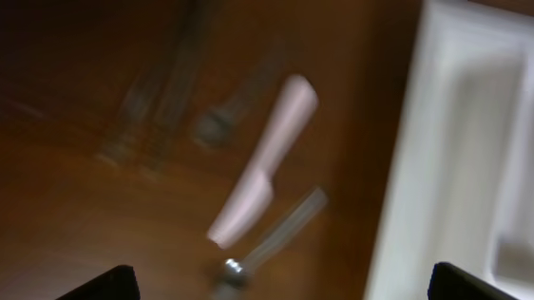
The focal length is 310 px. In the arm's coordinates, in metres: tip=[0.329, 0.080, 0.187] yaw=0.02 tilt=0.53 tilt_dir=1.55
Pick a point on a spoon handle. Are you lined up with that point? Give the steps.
Spoon handle: pixel (314, 203)
Going straight down, the gripper lands at: (279, 222)
Gap right in the image ~ 0.032 m
Gap up in the image ~ 0.018 m
Image right, in the arm's axes = (cos(yaw), sin(yaw)) = (cos(0.02), sin(0.02)) = (1.000, 0.020)
Image up, in the arm's axes = (-sin(yaw), cos(yaw)) = (-0.020, 1.000)
Move = gap right * image right + gap up * image up = 0.032 * (1.000, 0.020) + 0.018 * (-0.020, 1.000) = (0.032, 0.019) m
Target = tip + move = (0.329, 0.080) + (0.032, 0.019) = (0.361, 0.099) m
Distance to move = sqrt(0.032**2 + 0.019**2) = 0.037 m
Lined up (within 0.02 m)? 0.037 >= 0.02, so no
